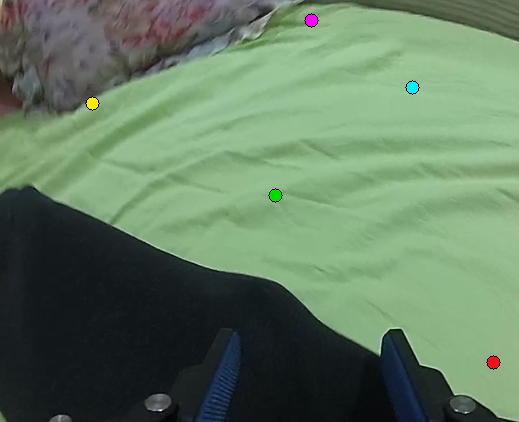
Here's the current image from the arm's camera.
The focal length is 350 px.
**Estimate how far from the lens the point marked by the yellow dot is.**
399 millimetres

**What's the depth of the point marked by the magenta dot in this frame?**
414 millimetres

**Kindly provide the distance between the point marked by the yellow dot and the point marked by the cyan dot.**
370 millimetres

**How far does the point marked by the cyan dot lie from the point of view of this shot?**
280 millimetres

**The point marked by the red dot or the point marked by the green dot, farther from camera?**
the point marked by the green dot

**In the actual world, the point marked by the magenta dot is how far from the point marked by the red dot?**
436 millimetres

